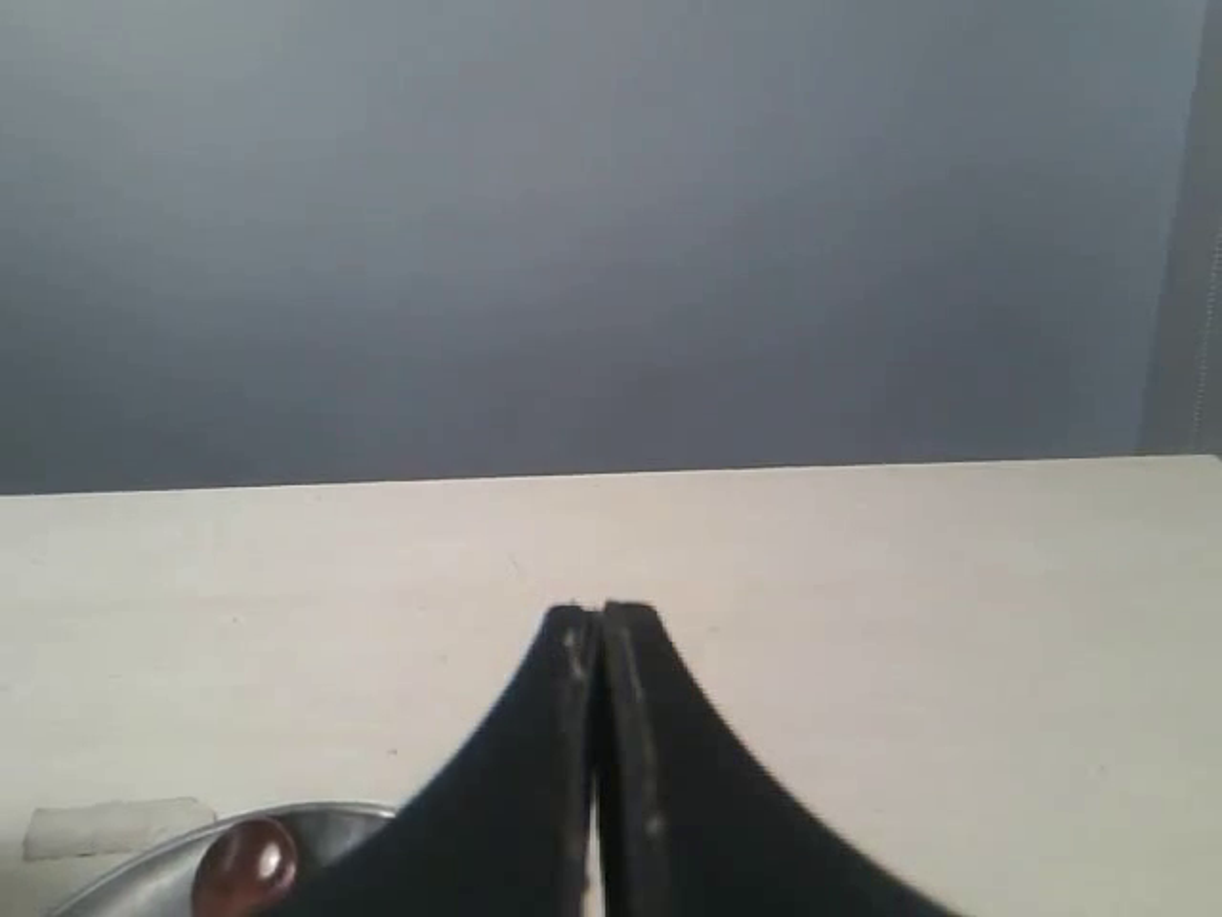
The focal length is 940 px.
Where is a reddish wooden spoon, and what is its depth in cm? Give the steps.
Position in the image: (249, 868)
Edges: (197, 867), (296, 867)
Size in the image = 296 − 197 = 99 px
Physical size ≈ 3.9 cm
Depth = focal length × physical size / size in the image = 940 × 3.9 / 99 = 37.0 cm
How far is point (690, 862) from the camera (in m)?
0.065
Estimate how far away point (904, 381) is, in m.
0.958
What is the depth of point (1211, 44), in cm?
84.2
